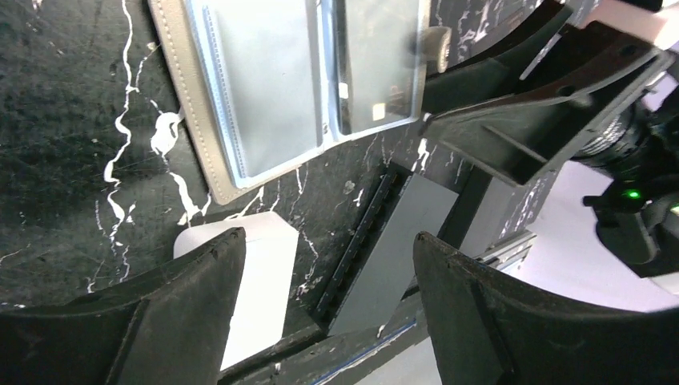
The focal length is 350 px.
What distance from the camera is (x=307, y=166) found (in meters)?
0.230

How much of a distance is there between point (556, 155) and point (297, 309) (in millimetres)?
224

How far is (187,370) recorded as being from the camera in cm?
9.2

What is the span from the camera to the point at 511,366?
0.068 m

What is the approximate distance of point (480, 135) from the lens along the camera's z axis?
8.46 inches

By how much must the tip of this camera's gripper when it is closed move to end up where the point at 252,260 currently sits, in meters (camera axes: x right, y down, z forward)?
(-0.045, 0.020, 0.054)

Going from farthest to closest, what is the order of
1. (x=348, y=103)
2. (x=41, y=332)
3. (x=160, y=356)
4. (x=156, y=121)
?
(x=348, y=103) → (x=156, y=121) → (x=160, y=356) → (x=41, y=332)

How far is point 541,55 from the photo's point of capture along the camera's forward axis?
0.244 metres

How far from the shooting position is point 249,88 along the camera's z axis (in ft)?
0.557

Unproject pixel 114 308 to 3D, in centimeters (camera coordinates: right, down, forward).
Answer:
(-4.0, 2.1, 6.3)

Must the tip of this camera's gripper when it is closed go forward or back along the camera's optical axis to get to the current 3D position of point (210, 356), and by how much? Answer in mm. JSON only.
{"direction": "back", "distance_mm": 40}

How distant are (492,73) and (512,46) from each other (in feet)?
0.066

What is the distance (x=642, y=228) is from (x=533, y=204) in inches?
17.26

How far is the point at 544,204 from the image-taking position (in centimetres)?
74.2

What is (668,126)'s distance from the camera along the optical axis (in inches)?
9.02

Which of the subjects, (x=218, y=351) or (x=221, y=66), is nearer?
(x=218, y=351)

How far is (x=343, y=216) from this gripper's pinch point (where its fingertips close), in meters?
0.131

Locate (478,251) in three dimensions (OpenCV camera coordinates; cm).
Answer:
(19.9, 7.6, 47.2)

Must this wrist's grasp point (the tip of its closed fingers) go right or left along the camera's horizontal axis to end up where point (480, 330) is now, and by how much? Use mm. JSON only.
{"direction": "right", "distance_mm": 38}

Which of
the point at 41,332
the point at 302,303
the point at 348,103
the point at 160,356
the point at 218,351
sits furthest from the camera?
the point at 302,303

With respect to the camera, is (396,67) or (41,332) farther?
(396,67)

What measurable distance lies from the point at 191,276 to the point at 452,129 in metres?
0.173

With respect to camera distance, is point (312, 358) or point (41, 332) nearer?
point (41, 332)

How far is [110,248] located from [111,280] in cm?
2.0

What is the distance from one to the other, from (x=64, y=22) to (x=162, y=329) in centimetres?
11.7

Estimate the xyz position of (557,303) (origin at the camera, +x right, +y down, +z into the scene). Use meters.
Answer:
(0.046, 0.022, 0.070)

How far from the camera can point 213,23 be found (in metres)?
0.148
